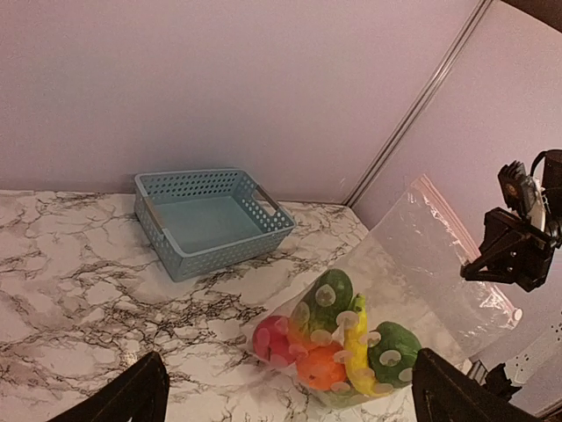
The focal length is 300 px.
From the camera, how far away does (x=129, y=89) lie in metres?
0.446

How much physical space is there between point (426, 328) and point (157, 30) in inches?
23.43

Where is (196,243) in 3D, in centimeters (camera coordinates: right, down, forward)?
(-17.9, 5.2, 56.9)

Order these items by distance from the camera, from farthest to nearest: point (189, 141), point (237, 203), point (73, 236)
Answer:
point (237, 203)
point (189, 141)
point (73, 236)

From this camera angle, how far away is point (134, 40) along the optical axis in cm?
39.0

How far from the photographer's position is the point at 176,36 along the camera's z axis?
426mm

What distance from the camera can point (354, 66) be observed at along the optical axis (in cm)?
66.9

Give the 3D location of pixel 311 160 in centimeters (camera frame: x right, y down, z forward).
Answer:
(7.1, -16.0, 83.3)

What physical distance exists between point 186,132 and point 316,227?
1.475 ft

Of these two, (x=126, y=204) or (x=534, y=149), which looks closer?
(x=126, y=204)

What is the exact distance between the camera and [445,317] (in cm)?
30.0

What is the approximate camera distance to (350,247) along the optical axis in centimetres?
85.7

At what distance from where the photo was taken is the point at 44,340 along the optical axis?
0.281 meters

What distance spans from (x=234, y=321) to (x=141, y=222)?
0.833 feet

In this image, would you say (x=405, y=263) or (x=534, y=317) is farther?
(x=534, y=317)

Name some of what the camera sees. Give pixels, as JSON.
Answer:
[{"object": "dark green pepper", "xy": [329, 294]}, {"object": "orange fruit", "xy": [320, 365]}, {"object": "yellow banana", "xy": [356, 352]}, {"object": "red round fruit", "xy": [268, 338]}]

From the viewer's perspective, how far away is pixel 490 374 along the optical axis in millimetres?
507

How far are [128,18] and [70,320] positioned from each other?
1.541 feet
